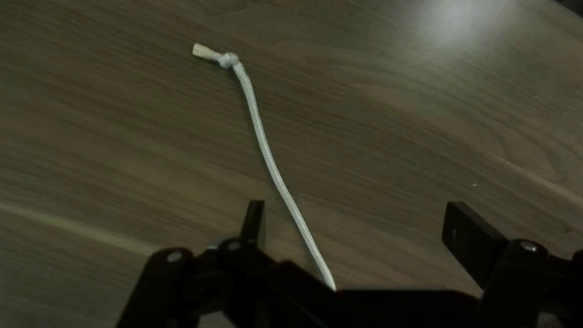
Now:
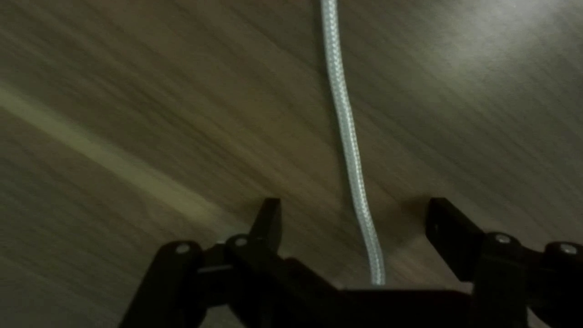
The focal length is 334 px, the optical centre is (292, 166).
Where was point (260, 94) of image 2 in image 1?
[238, 200]
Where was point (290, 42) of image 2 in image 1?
[247, 170]
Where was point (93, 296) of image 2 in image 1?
out of view
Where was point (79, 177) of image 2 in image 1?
hidden
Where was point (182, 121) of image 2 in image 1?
[198, 225]
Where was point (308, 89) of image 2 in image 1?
[264, 191]
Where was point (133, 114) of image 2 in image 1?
[170, 228]
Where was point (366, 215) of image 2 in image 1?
[317, 254]
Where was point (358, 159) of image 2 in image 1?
[303, 222]
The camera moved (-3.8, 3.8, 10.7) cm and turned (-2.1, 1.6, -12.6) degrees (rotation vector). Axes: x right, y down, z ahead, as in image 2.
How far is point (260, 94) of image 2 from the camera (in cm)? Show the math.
Same point in image 1: (238, 200)
Lens distortion: small
Corrected for the turn = (238, 200) rotated by (2.1, -1.6, 12.6) degrees = (224, 174)
Shift in y = 174 - 94 = 80 px
Pixels from centre = 174 - 166 = 8 px
Depth = (focal length * move down - pixels from centre * move ahead) / shift = (334 * 3.8 - 8 * 10.7) / 80 = (1269.2 - 85.6) / 80 = 1183.6 / 80 = 14.8 cm
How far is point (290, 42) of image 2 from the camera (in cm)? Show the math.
Same point in image 1: (247, 170)
Lens distortion: small
Corrected for the turn = (247, 170) rotated by (2.1, -1.6, 12.6) degrees = (239, 147)
Shift in y = 147 - 42 = 105 px
Pixels from centre = 147 - 166 = -19 px
Depth = (focal length * move down - pixels from centre * move ahead) / shift = (334 * 3.8 - (-19) * 10.7) / 105 = (1269.2 - (-203.3)) / 105 = 1472.5 / 105 = 14.0 cm
